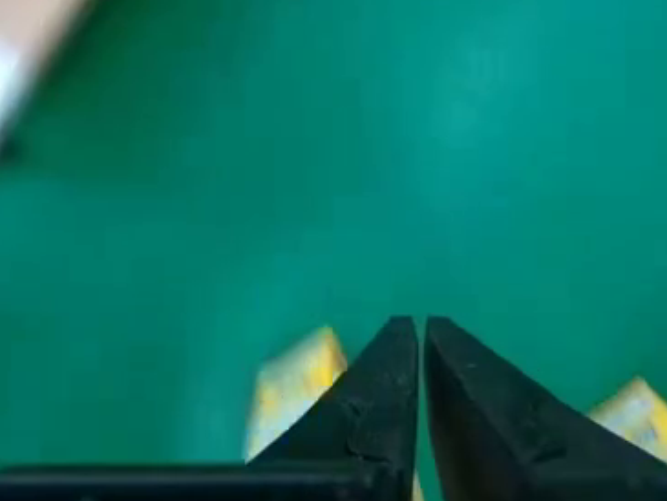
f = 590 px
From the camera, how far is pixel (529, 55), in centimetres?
27.4 cm.
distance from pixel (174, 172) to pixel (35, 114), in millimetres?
66 mm.
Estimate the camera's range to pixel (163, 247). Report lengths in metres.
0.294 m.
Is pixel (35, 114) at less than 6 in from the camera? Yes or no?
No.
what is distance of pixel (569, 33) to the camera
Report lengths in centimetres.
27.2 cm.
